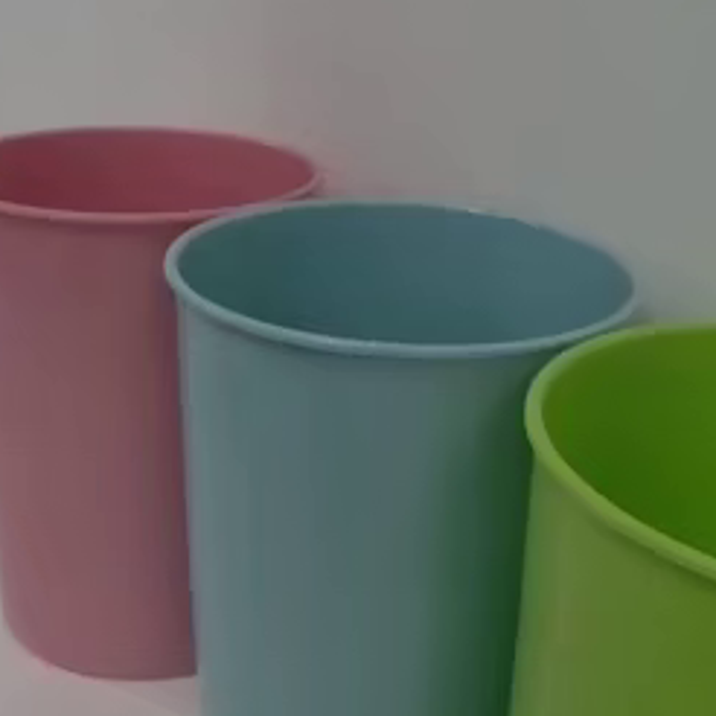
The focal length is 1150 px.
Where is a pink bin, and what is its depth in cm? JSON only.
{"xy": [71, 318], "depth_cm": 44.6}
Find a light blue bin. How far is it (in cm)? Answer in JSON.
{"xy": [356, 446], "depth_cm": 34.3}
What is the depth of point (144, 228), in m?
0.427
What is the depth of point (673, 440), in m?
0.369
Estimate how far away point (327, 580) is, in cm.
37.0
